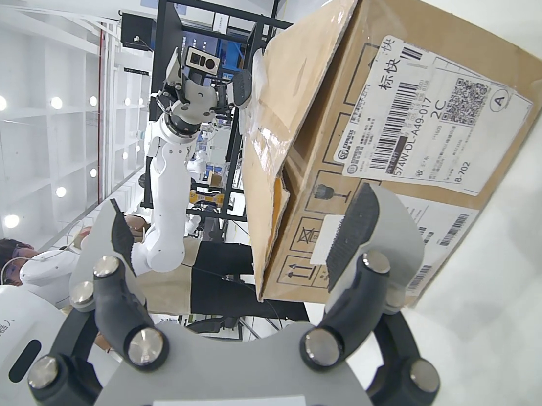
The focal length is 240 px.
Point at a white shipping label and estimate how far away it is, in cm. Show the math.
Pixel: (427, 120)
Edge pixels: (411, 183), (460, 65)
Apparent span = sqrt((460 - 411)^2 + (183 - 65)^2) = 128 px
Physical span ≈ 8.1 cm
Distance from the camera = focal length * physical span / apparent span = 240 * 8.1 / 128 = 15.2 cm
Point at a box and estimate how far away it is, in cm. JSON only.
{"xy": [451, 99], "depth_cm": 14.4}
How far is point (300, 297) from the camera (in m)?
0.213
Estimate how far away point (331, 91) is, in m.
0.140
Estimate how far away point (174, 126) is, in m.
0.434
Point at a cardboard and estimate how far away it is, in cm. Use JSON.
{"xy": [316, 65], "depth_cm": 14.7}
